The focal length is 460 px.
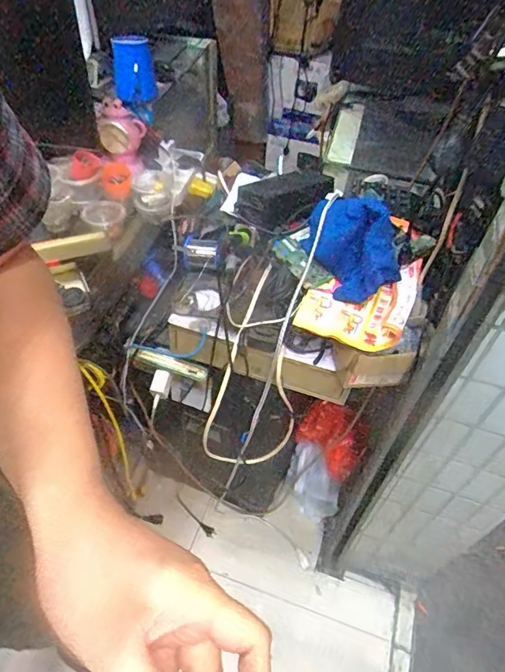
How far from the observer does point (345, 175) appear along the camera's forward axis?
955 millimetres

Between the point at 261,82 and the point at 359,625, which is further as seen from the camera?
the point at 261,82

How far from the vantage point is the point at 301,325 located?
69.4cm

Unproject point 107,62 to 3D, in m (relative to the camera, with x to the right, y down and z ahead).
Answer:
(-0.331, -0.624, 1.056)

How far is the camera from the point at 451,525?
0.95m

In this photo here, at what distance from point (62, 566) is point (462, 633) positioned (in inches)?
61.08

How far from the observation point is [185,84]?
62.36 inches

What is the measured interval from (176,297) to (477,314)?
500mm

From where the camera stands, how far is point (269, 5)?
92.45 inches

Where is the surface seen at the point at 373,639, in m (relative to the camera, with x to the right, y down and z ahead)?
(0.311, 0.784, 1.195)

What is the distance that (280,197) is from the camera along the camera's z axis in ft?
2.75

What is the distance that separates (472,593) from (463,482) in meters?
0.88

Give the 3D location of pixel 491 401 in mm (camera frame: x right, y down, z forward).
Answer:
(339, 94, 660)

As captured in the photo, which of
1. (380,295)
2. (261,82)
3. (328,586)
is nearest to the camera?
(380,295)

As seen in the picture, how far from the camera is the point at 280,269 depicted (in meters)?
0.79

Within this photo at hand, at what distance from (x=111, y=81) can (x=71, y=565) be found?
3.677ft

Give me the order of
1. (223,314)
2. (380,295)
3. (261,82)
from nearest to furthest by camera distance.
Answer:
(380,295) < (223,314) < (261,82)

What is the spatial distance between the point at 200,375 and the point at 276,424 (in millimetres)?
196

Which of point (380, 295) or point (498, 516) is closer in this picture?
point (380, 295)

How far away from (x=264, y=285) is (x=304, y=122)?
68.48 inches

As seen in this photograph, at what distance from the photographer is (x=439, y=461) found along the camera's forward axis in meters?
0.80

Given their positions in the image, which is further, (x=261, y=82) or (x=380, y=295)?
(x=261, y=82)

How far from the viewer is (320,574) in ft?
4.26
